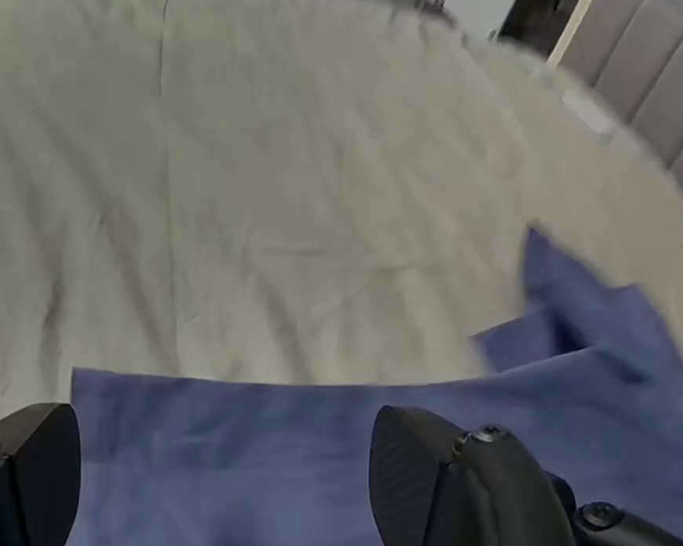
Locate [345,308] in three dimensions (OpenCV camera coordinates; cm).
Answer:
(0.3, 2.3, 28.6)

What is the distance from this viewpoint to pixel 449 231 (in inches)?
15.21

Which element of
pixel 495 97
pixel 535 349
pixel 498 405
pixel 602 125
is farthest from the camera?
pixel 602 125

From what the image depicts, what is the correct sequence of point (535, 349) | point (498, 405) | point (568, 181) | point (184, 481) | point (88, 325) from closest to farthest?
point (184, 481) < point (88, 325) < point (498, 405) < point (535, 349) < point (568, 181)

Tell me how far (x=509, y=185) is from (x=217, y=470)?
1.420 ft

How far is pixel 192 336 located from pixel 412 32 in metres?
0.78

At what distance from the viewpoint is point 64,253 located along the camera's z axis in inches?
8.81

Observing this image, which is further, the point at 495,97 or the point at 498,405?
the point at 495,97

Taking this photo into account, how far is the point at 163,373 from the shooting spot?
0.21 metres

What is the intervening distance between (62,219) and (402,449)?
24.0 centimetres

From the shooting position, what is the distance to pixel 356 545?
195 millimetres

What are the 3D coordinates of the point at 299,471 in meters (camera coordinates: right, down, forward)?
(-0.016, 0.098, 0.208)

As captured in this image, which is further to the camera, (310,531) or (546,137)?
(546,137)

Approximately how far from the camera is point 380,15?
2.611 ft

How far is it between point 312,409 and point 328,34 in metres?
0.57

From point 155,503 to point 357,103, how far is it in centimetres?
43.9

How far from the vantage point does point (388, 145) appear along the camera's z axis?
442 millimetres

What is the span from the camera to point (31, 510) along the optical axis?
70 mm

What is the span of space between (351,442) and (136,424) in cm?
11.0

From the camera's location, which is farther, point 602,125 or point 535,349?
point 602,125

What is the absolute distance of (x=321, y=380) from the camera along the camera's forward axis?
0.812 ft

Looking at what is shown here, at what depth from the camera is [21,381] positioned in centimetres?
17.3

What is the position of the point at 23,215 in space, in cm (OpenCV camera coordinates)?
(-19.4, -3.2, 22.5)
